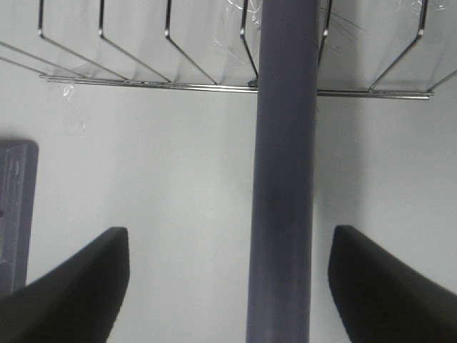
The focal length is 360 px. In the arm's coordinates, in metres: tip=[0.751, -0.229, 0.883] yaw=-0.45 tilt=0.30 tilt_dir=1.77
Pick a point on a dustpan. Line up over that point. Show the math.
Dustpan: at (14, 207)
Where the gripper would land: (261, 176)
Offset right in the image ≈ -0.221 m
Offset up in the image ≈ -0.040 m
Image right, in the arm's axes = (cos(yaw), sin(yaw)) = (cos(-0.45), sin(-0.45)) = (0.900, -0.435)
Image up, in the arm's axes = (-sin(yaw), cos(yaw)) = (0.435, 0.900)
Move = offset right × image right + offset up × image up = -0.221 × (0.900, -0.435) + (-0.040) × (0.435, 0.900) = (-0.216, 0.060) m
Target = tip + move = (0.751, -0.229) + (-0.216, 0.060) = (0.535, -0.169) m
Distance to move = √((-0.216)² + 0.060²) = 0.224 m
Lined up before moving (within 0.02 m)? 0.224 ≥ 0.02, so no
